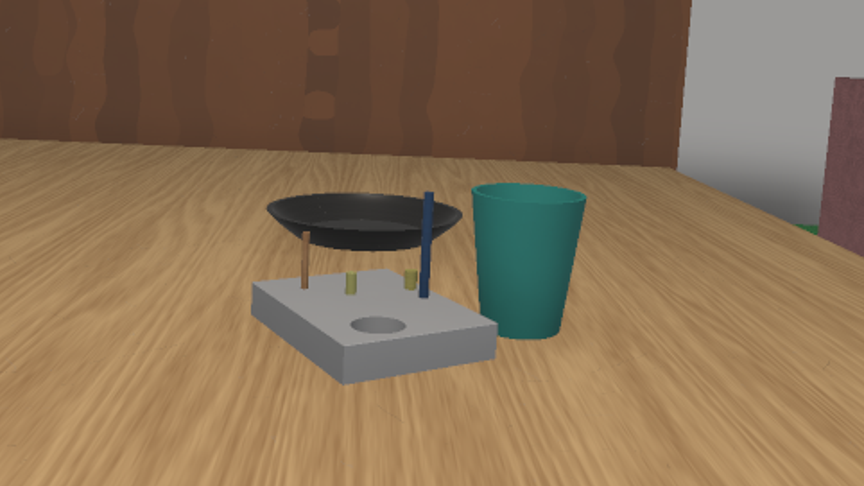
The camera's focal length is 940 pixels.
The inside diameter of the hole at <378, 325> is 2.9cm.
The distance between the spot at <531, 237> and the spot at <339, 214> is 35.0cm.
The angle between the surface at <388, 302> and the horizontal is 0 deg.
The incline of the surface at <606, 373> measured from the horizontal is 0 deg.
